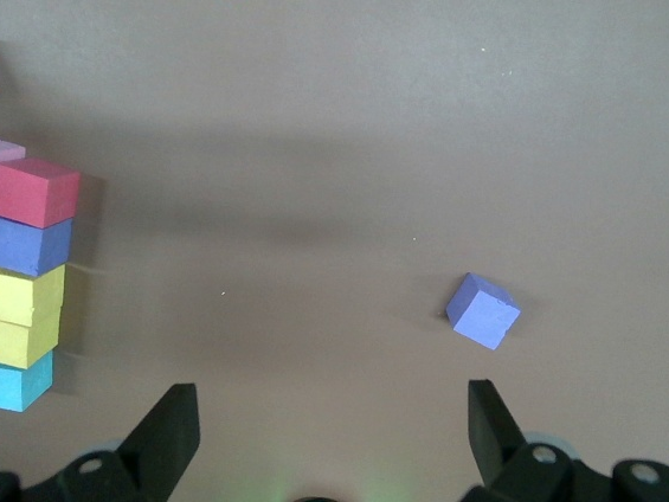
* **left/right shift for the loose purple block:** right by 152 mm
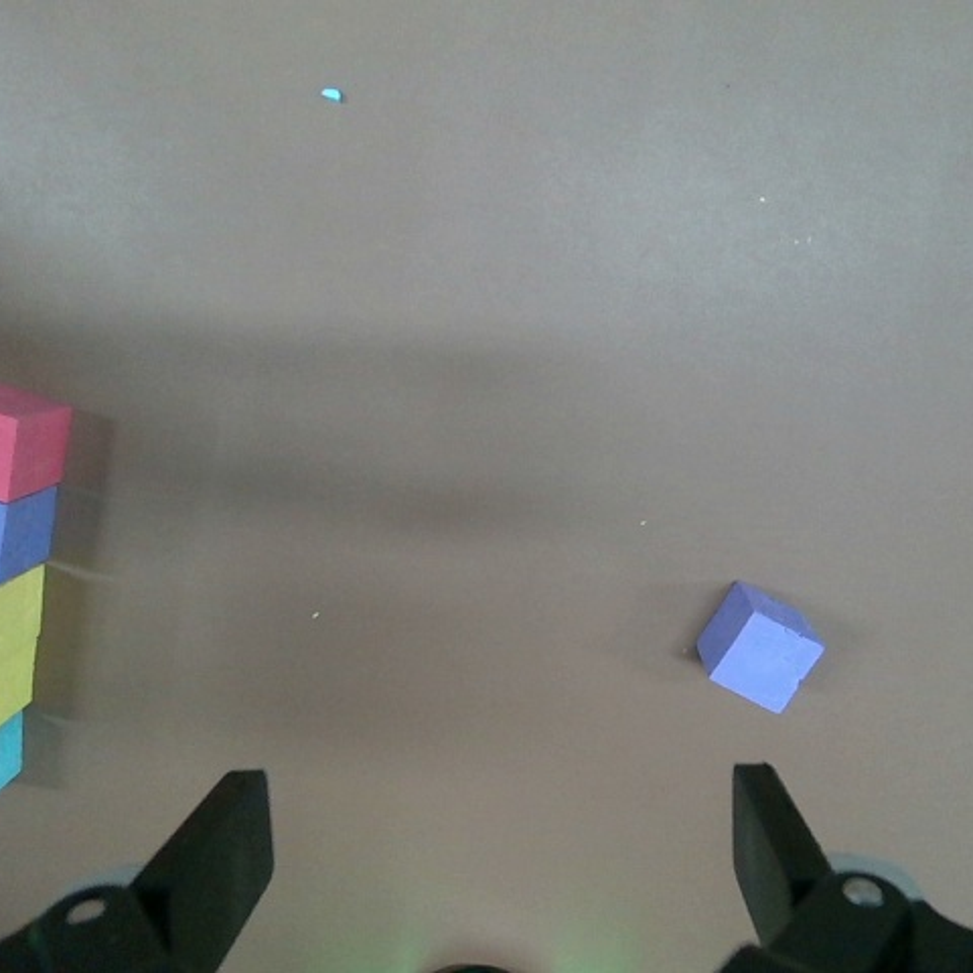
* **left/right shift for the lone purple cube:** right by 153 mm
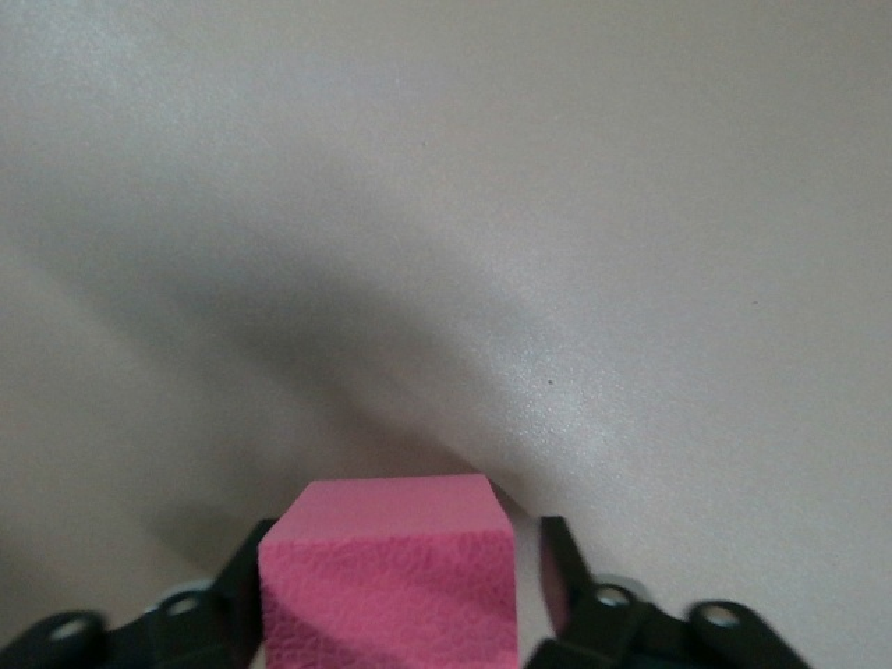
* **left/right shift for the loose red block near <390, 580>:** left by 3 mm
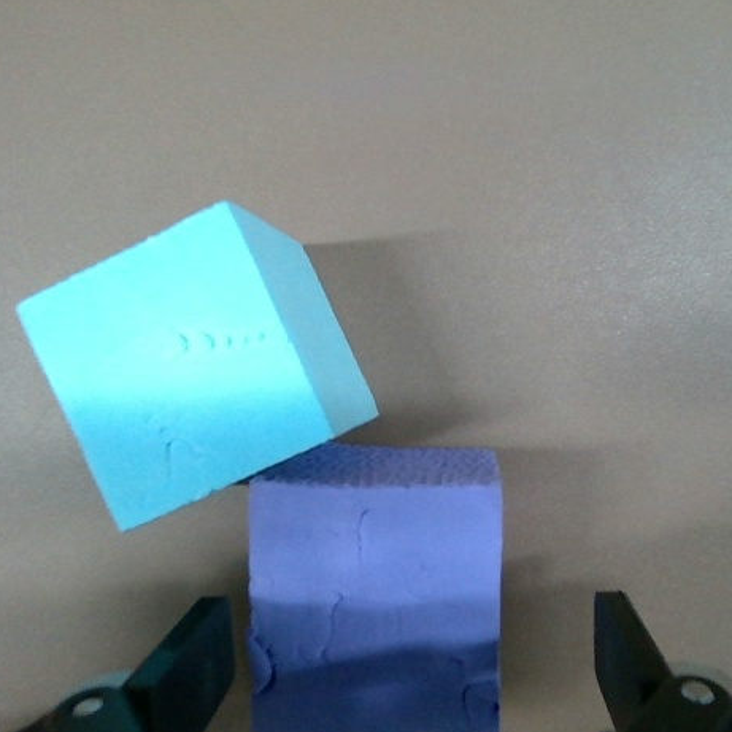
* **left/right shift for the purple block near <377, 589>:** left by 8 mm
